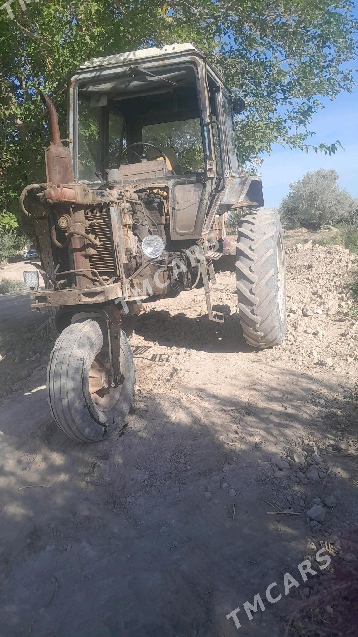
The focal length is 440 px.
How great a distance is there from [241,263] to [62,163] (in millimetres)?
2079

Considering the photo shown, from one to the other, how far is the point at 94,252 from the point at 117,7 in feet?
15.3

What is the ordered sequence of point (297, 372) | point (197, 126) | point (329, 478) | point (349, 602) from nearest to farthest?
point (349, 602), point (329, 478), point (297, 372), point (197, 126)

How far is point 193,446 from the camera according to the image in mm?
3279

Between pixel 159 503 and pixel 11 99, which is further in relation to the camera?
pixel 11 99

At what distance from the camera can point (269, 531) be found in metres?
2.39

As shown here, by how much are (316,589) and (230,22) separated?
8.77 meters

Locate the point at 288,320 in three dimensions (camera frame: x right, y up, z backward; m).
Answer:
(1.45, -0.02, -5.89)

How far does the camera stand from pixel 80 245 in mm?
3682

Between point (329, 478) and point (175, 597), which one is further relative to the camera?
point (329, 478)

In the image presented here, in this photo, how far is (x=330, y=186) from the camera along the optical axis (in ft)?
64.7

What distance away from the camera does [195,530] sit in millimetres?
2506

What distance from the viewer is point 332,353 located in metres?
4.71

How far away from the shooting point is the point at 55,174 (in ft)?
11.5

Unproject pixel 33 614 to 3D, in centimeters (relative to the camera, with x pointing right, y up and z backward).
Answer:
(-72, -145, -218)

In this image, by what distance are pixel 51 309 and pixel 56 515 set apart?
2946 mm

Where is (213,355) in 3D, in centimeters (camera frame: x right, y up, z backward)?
(39, -42, -501)

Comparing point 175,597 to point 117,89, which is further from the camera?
point 117,89

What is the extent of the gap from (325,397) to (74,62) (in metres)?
5.01

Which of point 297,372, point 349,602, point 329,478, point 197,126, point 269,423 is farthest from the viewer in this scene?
point 197,126

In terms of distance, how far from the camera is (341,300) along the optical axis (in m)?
6.34

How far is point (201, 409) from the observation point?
12.3 feet

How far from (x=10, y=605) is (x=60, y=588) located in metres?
0.25
